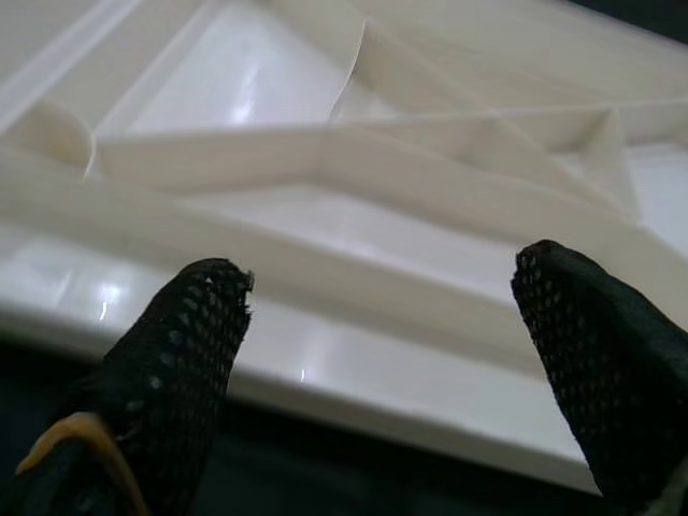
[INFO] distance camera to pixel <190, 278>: 80 millimetres
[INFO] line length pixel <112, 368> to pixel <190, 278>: 23 millimetres
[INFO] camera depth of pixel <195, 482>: 67 millimetres
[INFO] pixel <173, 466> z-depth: 61 millimetres
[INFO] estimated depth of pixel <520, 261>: 96 millimetres
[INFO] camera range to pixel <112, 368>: 60 millimetres
